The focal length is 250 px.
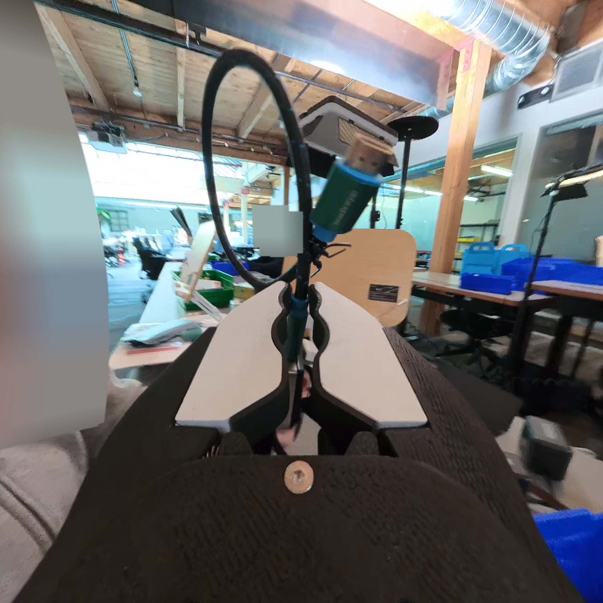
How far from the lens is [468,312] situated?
2.083m

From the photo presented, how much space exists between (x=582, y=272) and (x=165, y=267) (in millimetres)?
2953

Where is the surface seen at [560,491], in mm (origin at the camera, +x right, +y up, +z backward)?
(379, -278, -370)

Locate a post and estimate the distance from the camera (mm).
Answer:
[457,179], 2556 mm

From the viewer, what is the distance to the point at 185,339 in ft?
2.332

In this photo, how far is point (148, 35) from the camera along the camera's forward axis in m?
2.541

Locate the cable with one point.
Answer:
[212, 182]

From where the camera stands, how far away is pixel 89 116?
437.1 centimetres

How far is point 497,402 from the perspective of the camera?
0.512 m

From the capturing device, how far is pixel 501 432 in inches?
19.30

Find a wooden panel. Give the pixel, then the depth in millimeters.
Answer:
(375, 270), 618 millimeters

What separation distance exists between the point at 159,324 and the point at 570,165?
14.622ft

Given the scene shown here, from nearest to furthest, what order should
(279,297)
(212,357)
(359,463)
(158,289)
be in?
(359,463), (212,357), (279,297), (158,289)

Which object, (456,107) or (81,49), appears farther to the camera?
(81,49)

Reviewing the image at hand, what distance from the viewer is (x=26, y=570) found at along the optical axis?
0.189 metres

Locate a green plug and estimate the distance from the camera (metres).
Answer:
(295, 329), 0.145 metres

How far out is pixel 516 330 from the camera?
1.391 m

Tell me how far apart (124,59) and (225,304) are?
4643 mm

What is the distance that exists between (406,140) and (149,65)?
13.395ft

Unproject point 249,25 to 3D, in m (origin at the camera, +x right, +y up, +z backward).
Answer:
(-0.354, 1.878, -1.724)

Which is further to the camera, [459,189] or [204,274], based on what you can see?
[459,189]
